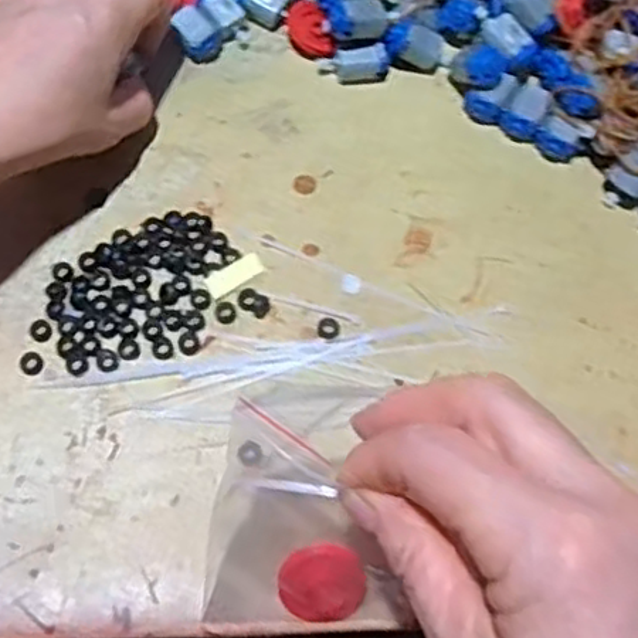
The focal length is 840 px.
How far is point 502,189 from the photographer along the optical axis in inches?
16.75

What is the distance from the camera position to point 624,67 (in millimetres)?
412

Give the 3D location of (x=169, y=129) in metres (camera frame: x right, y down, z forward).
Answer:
(-0.076, -0.096, 0.412)

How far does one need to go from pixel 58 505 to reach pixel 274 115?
0.213 m

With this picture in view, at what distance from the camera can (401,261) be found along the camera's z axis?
0.407m

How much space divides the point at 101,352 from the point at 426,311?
0.148 m

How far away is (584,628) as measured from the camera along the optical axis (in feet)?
0.703

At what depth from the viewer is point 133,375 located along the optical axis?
370 mm

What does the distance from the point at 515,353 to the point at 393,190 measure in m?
0.094

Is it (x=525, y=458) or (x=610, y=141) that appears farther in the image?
(x=610, y=141)

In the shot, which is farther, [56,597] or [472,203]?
[472,203]

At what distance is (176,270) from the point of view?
0.387m

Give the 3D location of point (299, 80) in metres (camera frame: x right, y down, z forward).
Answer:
(-0.010, -0.126, 0.434)

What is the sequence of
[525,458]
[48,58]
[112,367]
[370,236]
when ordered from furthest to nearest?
[370,236]
[112,367]
[48,58]
[525,458]

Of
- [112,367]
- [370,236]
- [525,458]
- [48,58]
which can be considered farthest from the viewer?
[370,236]

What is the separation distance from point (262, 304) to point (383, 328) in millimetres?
55

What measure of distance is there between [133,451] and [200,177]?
0.441 ft

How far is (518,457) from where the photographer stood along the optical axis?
9.71 inches

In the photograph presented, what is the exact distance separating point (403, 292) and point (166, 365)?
11.4 cm

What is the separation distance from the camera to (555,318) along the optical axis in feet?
1.326

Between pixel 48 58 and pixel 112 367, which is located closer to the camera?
pixel 48 58

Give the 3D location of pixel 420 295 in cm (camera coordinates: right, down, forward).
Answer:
(4.5, -1.3, 40.3)

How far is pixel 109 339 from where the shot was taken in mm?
373
